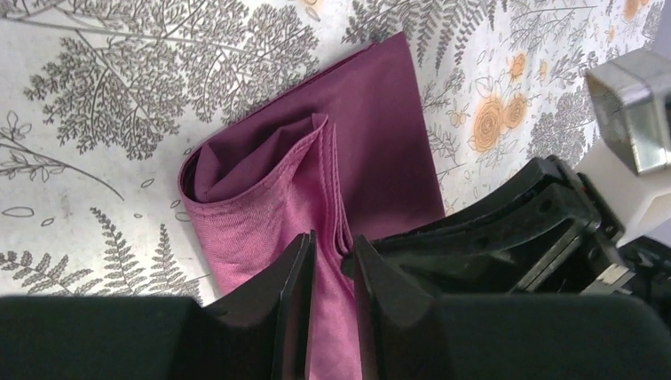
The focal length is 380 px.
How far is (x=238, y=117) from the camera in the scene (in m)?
0.178

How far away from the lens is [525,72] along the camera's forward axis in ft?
1.062

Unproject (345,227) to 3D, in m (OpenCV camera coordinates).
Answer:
(0.006, 0.022, 0.221)

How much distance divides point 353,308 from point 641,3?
0.491 metres

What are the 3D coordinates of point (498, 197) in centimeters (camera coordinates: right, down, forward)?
(8.5, 0.4, 19.7)

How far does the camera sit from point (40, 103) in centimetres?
13.2

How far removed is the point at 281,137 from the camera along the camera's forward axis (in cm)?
18.5

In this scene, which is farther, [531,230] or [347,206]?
[347,206]

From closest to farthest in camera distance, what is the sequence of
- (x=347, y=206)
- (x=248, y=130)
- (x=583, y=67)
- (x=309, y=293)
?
(x=309, y=293) < (x=248, y=130) < (x=347, y=206) < (x=583, y=67)

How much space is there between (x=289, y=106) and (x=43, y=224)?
0.111 m

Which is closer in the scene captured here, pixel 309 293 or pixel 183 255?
pixel 309 293

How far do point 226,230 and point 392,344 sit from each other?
0.463 ft

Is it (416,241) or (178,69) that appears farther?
(416,241)

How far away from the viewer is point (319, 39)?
19.3 cm

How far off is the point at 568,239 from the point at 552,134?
0.881 feet

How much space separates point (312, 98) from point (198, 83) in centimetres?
5.5

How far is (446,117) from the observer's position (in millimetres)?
273

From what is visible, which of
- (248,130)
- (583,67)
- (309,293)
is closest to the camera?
(309,293)

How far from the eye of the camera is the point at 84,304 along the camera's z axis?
0.112 ft

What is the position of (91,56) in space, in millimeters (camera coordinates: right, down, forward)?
(-89, -49, 138)

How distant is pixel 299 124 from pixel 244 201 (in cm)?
4.6

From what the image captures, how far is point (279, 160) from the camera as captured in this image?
186 mm

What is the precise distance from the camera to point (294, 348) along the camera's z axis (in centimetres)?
9.2
